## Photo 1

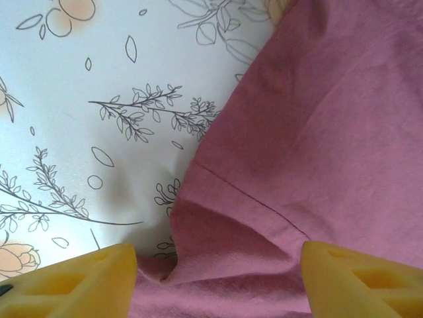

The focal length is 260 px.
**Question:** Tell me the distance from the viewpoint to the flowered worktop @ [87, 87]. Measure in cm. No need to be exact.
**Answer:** 10 centimetres

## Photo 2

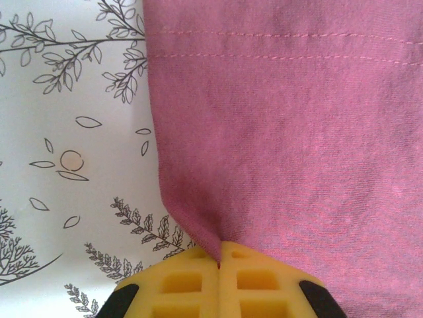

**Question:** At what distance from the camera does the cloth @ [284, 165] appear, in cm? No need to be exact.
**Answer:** 9 centimetres

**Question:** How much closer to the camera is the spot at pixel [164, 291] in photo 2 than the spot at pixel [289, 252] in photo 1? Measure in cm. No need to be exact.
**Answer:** 6 centimetres

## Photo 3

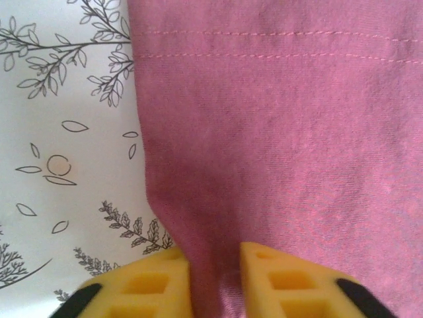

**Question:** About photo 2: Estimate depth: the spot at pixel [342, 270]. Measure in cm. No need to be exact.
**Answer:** 10 centimetres

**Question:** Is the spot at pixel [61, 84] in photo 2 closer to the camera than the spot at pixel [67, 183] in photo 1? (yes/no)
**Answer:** yes

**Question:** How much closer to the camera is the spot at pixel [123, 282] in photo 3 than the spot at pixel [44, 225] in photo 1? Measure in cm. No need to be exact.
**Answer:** 4 centimetres

